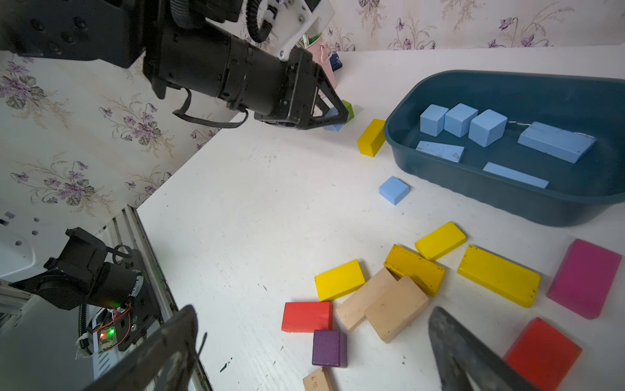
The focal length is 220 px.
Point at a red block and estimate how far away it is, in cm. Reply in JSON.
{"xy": [543, 353], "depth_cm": 18.0}
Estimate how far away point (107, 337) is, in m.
0.353
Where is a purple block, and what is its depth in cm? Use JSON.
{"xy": [328, 340], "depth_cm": 22.9}
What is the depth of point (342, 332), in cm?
23.3
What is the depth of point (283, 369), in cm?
25.4
